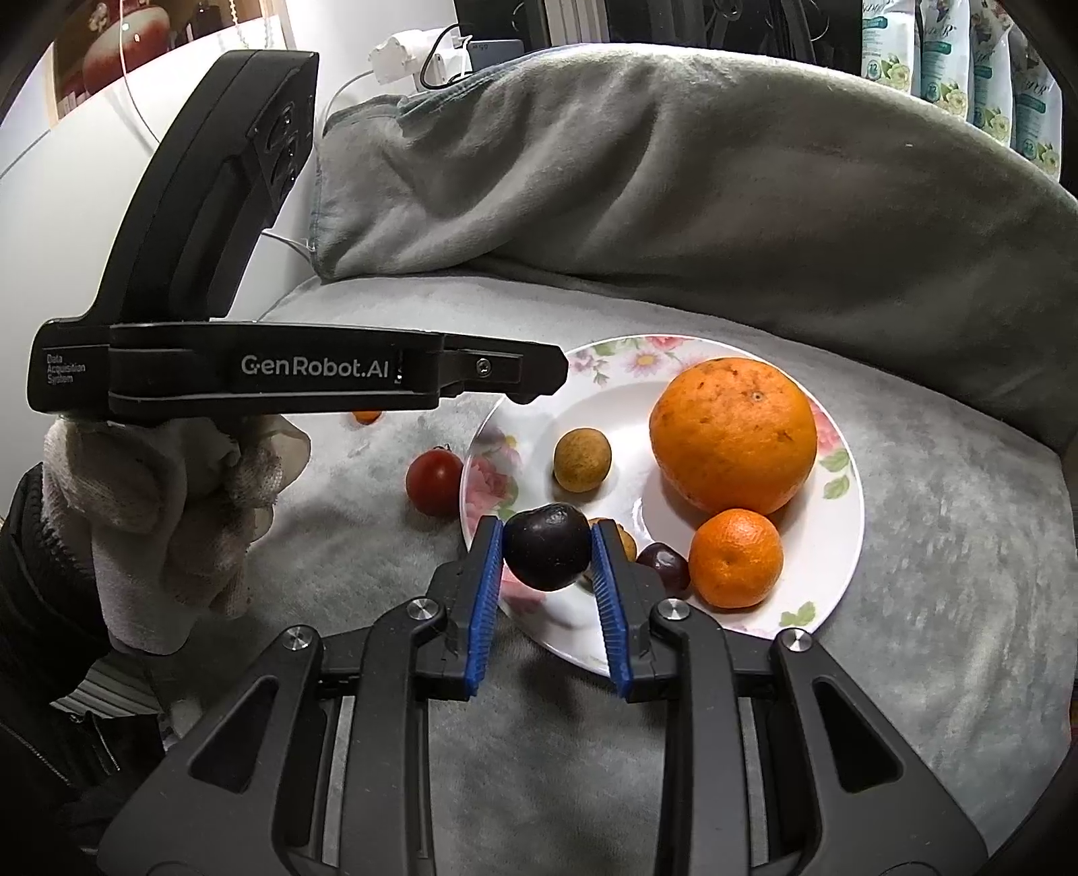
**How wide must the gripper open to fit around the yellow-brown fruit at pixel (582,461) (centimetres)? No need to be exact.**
3 cm

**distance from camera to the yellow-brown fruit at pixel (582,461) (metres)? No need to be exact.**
0.18 m

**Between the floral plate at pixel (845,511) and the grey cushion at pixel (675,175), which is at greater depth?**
the grey cushion

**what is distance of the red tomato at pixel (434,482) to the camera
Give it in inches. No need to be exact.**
7 in

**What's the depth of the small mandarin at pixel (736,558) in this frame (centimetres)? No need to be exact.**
13 cm

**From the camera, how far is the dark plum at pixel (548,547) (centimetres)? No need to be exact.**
11 cm

